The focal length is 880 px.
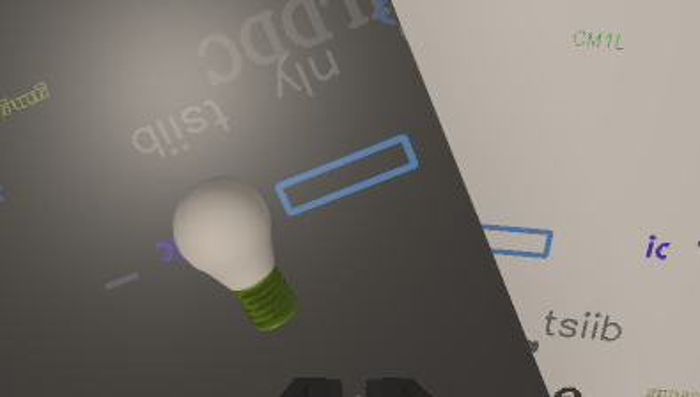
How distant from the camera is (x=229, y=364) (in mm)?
259

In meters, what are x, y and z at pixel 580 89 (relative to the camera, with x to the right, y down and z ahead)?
(0.066, -0.032, 0.261)

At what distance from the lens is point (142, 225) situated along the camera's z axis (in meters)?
0.240

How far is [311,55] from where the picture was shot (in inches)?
8.77

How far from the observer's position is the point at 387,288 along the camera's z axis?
251 mm

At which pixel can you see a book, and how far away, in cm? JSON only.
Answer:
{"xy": [140, 84], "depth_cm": 22.4}

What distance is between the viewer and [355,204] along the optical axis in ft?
0.788

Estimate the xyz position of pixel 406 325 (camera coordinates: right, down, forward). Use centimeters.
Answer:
(1.6, 3.6, 25.6)

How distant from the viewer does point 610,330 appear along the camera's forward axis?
29.4cm

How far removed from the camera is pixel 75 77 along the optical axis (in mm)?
222

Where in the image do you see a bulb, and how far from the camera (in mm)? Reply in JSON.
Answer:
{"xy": [234, 247], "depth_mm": 216}

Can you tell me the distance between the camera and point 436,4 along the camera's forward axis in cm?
24.8
